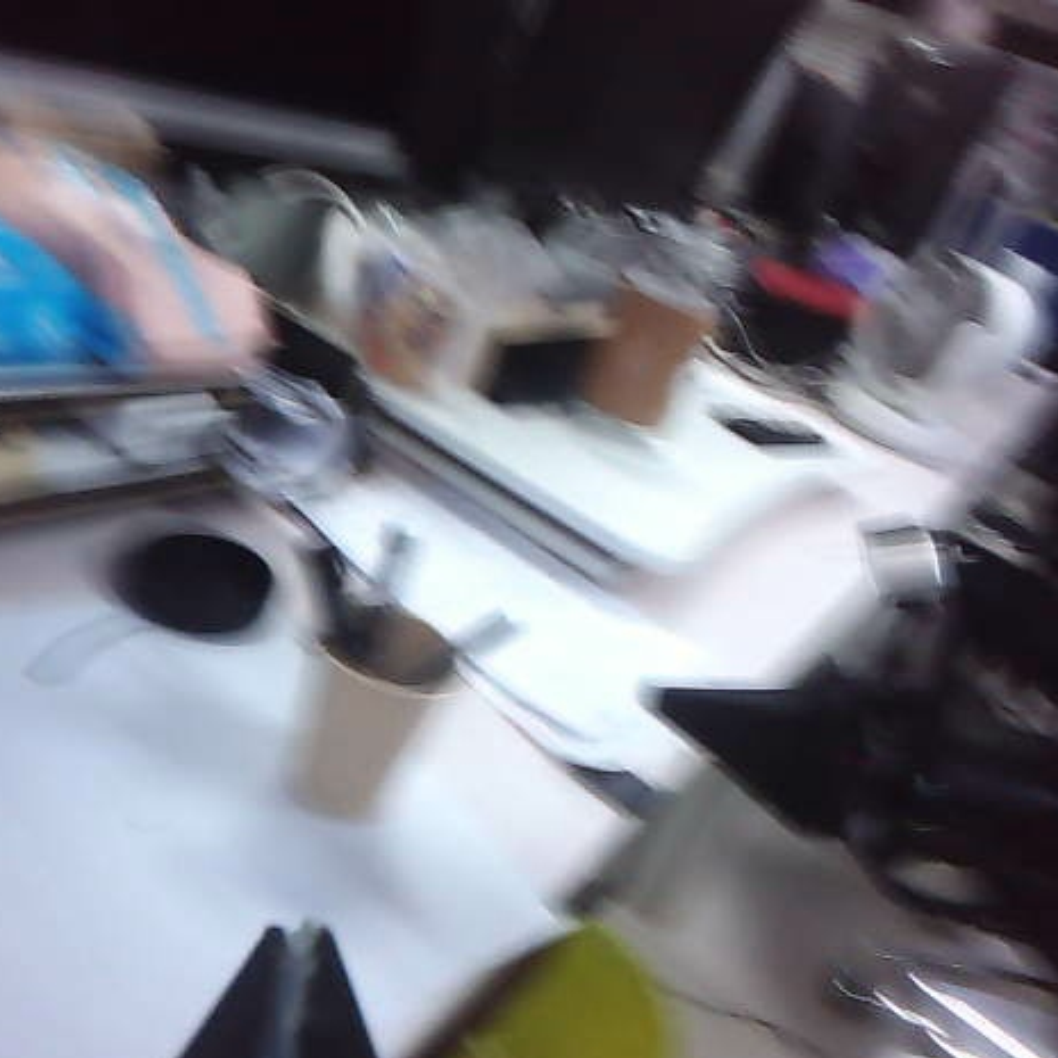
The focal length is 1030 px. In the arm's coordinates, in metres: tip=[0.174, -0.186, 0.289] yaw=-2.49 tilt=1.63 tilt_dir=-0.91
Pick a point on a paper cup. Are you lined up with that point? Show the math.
Paper cup: at (356, 729)
Where the gripper would land if it went straight down: below the image
Gap right in the image ≈ 0.050 m
Gap up in the image ≈ 0.326 m
Image right, in the arm's axes = (cos(yaw), sin(yaw)) = (cos(-2.49), sin(-2.49)) = (-0.795, -0.606)
Image up, in the arm's axes = (-sin(yaw), cos(yaw)) = (0.606, -0.795)
Move = gap right × image right + gap up × image up = 0.050 × (-0.795, -0.606) + 0.326 × (0.606, -0.795) = (0.158, -0.289) m
Goal = tip + move = (0.174, -0.186) + (0.158, -0.289) = (0.332, -0.475) m
Length of the move = √(0.158² + (-0.289)²) = 0.329 m
Lined up (within 0.02 m)? 0.329 ≥ 0.02, so no
